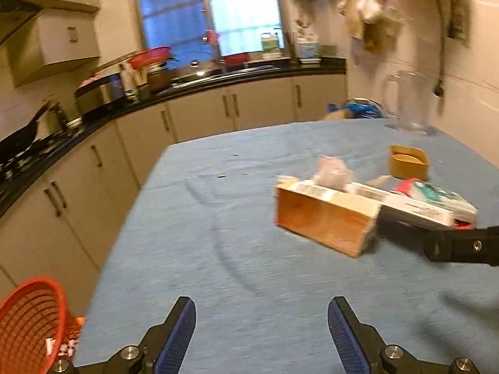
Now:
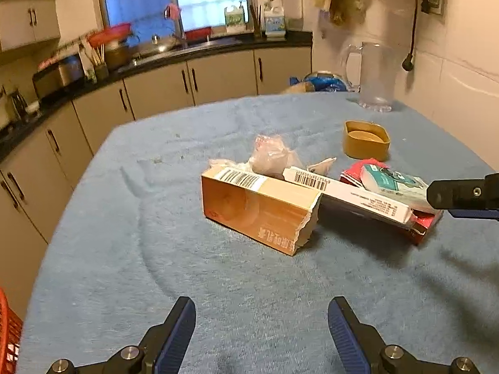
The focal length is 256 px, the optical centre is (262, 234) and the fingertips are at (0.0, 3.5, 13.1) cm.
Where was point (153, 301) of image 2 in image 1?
[233, 294]
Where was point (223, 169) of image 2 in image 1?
[295, 182]
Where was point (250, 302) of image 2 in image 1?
[322, 294]
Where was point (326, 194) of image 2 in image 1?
[384, 204]
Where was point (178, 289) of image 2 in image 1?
[258, 283]
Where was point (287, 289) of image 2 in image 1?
[352, 285]
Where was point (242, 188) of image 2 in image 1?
[315, 198]
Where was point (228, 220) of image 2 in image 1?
[298, 227]
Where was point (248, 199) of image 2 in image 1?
[318, 208]
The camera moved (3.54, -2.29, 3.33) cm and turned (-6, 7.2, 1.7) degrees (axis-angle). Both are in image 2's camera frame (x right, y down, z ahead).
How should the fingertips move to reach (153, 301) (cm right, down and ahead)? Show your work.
Same point in image 1: (233, 294)
Lens distortion: too large to triangulate
Depth by eye ≈ 18.8 cm
Right of the camera ≈ -8.8 cm
Down from the camera ≈ 5.4 cm
Offset = (right, down, depth) - fingertips = (-8.8, 5.4, 18.8) - (0.0, 3.5, 13.1) = (-8.8, 1.9, 5.7) cm
Between the fingers? no
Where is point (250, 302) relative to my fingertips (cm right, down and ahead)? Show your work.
Same point in image 1: (322, 294)
Lens distortion: too large to triangulate
Depth by eye ≈ 18.6 cm
Right of the camera = (x - centre x) * depth / focal length = (250 - 262) * 18.6 / 256 = -0.9 cm
Down from the camera = (y - centre y) * depth / focal length = (302 - 234) * 18.6 / 256 = 4.9 cm
Offset = (right, down, depth) - fingertips = (-0.9, 4.9, 18.6) - (0.0, 3.5, 13.1) = (-0.9, 1.4, 5.5) cm
Between the fingers? no
